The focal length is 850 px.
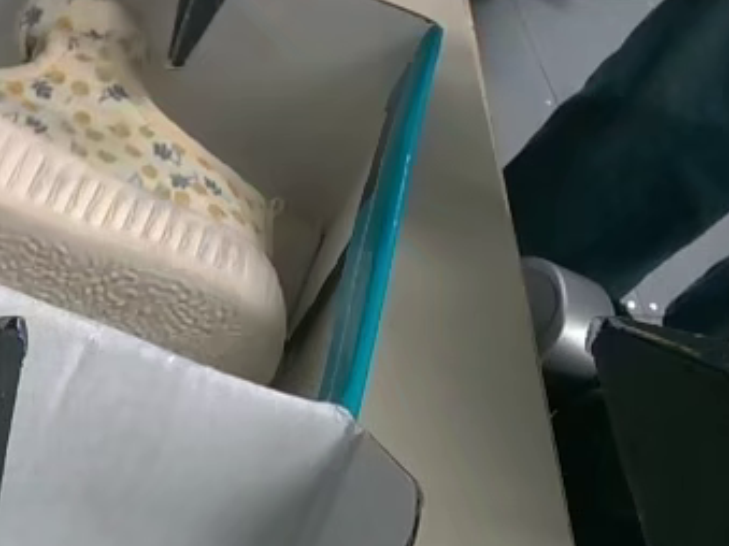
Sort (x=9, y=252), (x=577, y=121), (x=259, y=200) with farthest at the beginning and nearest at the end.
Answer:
1. (x=577, y=121)
2. (x=259, y=200)
3. (x=9, y=252)

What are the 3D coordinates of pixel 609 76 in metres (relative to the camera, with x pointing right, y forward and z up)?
(0.215, 0.799, 0.175)

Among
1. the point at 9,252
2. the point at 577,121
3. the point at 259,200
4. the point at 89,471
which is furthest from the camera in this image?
the point at 577,121

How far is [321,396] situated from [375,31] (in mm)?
120

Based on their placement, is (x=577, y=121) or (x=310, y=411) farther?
(x=577, y=121)

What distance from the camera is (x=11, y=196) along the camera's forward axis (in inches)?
6.81

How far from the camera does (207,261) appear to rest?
7.35 inches

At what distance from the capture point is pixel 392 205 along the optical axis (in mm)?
180

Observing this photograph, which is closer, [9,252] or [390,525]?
[390,525]

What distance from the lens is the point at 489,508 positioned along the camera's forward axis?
0.244 m

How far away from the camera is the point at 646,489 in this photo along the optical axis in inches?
3.69

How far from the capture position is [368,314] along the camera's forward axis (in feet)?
0.500

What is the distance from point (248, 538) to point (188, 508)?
0.036 feet

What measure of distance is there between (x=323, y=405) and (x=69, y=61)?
0.125m

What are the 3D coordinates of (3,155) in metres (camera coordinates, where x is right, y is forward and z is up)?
(-0.079, 0.177, 0.026)

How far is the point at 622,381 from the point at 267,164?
0.551ft

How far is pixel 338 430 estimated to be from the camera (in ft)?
0.442

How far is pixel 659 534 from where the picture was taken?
9.1 cm

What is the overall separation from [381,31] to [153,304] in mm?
98

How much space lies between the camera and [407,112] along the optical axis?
0.680 feet

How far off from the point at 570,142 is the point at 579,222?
7.4cm

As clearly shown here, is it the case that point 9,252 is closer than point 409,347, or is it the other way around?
point 9,252

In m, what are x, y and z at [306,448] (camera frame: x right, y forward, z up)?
(-0.009, 0.133, -0.028)
